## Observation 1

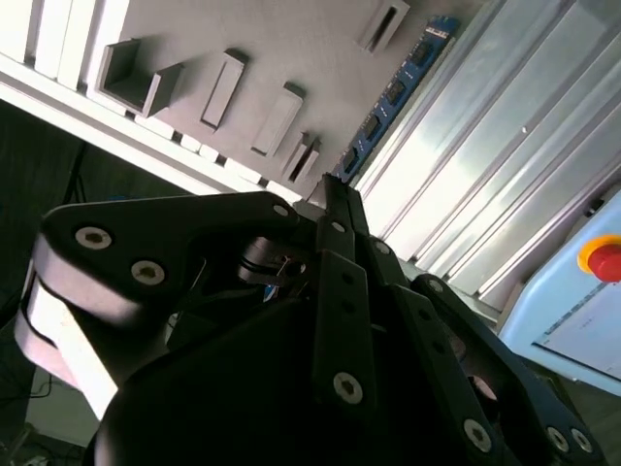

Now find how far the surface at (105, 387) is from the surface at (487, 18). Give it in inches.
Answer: My estimate is 12 in.
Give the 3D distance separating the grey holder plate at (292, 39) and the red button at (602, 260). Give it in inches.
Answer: That's roughly 11 in.
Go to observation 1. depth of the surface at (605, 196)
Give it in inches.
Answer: That's 12 in.
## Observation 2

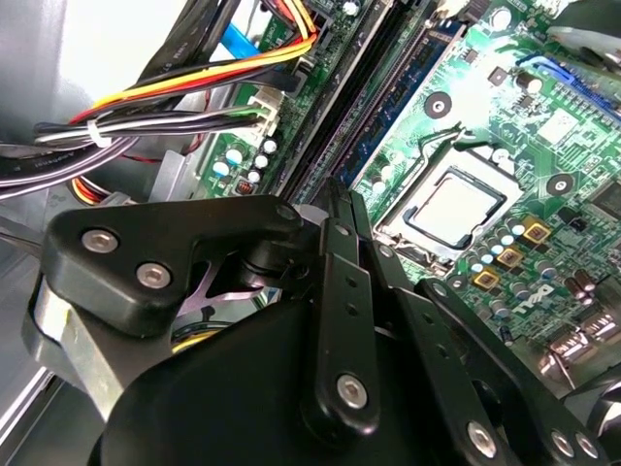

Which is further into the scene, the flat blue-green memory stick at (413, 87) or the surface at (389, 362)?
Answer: The farther one is the flat blue-green memory stick at (413, 87).
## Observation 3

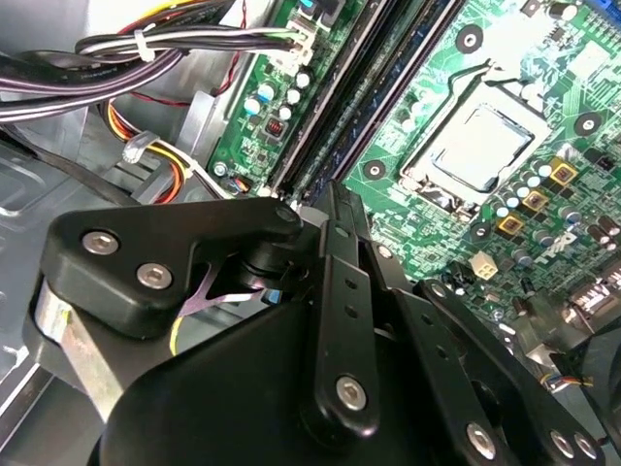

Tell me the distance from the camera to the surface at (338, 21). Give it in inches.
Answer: The surface at (338, 21) sits about 7 in away.
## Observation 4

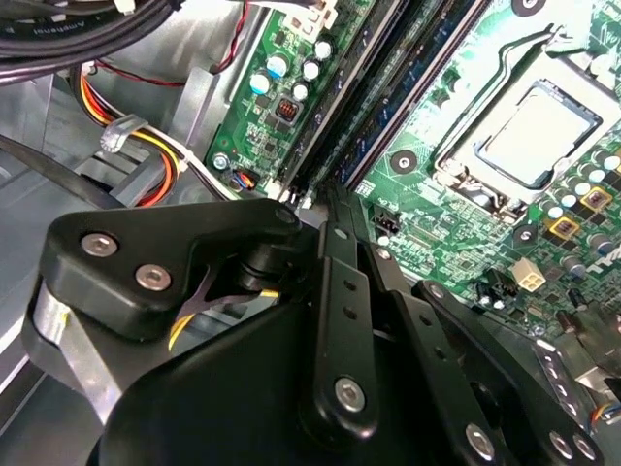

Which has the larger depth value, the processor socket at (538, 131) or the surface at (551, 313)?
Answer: The surface at (551, 313) is the farther one.
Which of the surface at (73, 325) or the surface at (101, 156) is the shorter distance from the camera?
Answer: The surface at (73, 325) sits closer.
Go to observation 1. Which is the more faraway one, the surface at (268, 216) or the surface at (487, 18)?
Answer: The surface at (487, 18) is the more distant one.
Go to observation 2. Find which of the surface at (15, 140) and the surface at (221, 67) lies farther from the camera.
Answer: The surface at (15, 140) is further.
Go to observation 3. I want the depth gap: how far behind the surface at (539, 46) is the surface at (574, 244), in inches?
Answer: Roughly 2 in farther from the camera.
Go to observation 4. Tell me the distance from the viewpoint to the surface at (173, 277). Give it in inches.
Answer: 3 in from the camera.
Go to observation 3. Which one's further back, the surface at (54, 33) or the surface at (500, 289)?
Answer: The surface at (500, 289) is the farther one.
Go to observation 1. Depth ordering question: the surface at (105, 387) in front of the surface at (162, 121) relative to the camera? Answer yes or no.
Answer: yes
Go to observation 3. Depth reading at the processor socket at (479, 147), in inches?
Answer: 8 in or so.
